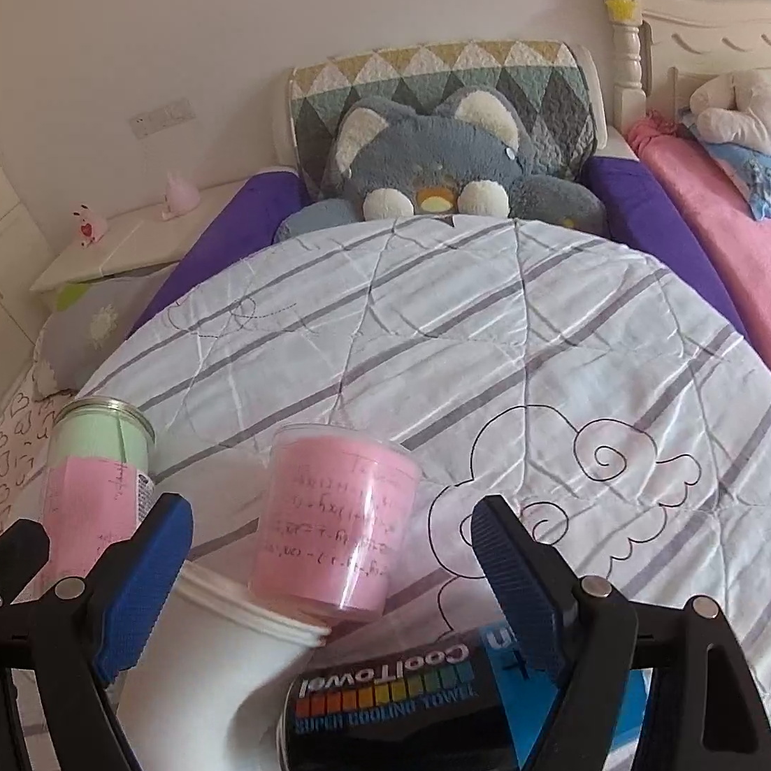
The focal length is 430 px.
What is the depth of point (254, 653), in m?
0.12
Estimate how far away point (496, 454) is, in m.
0.20
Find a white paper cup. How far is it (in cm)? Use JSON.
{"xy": [212, 672], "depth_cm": 11.7}
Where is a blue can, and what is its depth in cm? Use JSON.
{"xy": [408, 728], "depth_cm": 9.1}
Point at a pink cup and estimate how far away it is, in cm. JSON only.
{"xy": [338, 525], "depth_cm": 14.9}
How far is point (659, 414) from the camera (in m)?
0.18
